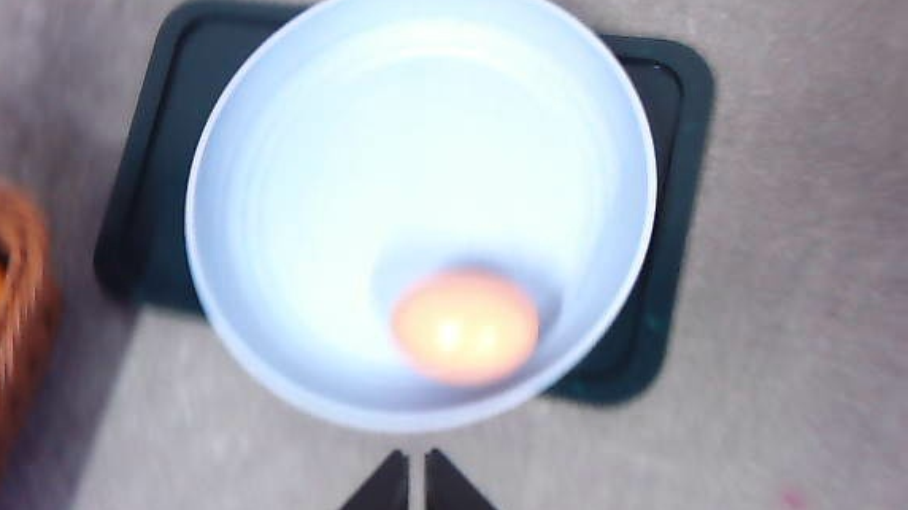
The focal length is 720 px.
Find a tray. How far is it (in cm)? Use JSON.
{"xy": [207, 37], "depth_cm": 36.5}
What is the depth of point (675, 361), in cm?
30.0
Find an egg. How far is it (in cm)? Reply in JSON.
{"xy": [465, 324], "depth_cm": 27.2}
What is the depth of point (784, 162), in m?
0.307
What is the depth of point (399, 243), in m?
0.324
